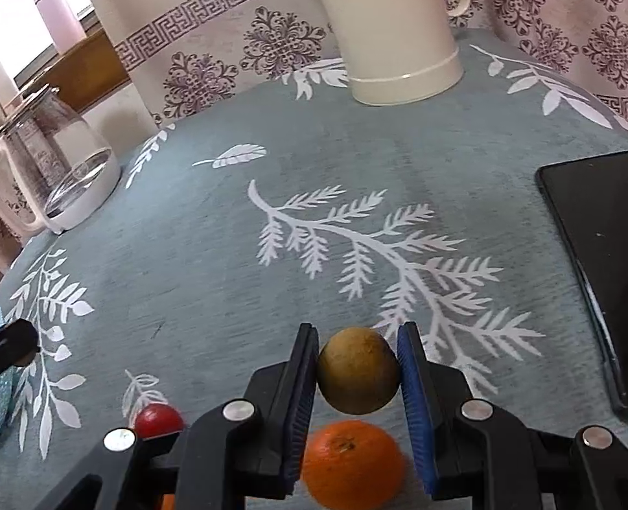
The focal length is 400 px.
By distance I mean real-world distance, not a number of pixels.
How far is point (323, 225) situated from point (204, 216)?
12.9cm

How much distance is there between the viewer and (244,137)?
1.421 ft

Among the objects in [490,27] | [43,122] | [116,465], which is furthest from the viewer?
[490,27]

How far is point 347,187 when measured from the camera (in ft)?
0.96

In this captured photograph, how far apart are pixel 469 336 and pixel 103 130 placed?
0.76 meters

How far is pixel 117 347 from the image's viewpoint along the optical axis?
0.28 m

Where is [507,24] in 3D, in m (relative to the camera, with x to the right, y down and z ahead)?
(0.284, -0.348, 0.477)

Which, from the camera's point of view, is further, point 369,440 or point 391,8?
point 391,8

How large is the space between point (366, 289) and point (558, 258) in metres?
0.11

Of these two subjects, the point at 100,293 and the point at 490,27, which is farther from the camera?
the point at 490,27

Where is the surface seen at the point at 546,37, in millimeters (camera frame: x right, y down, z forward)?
(415, -396, 555)

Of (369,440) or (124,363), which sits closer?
(369,440)

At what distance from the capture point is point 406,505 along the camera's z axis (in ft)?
0.44

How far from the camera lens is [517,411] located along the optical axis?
0.462 ft

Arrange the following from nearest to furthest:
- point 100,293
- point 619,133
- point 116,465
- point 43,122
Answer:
point 116,465, point 619,133, point 100,293, point 43,122

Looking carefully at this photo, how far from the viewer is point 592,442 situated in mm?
59

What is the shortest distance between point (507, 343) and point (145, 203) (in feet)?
1.30

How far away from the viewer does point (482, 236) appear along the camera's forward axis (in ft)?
0.70

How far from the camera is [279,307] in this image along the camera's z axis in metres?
0.24

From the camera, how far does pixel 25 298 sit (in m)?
0.41

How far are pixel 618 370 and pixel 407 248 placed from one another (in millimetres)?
136

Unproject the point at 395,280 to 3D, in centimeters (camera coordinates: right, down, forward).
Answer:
(4.5, 1.4, 21.8)

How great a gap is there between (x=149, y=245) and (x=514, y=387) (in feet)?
1.06
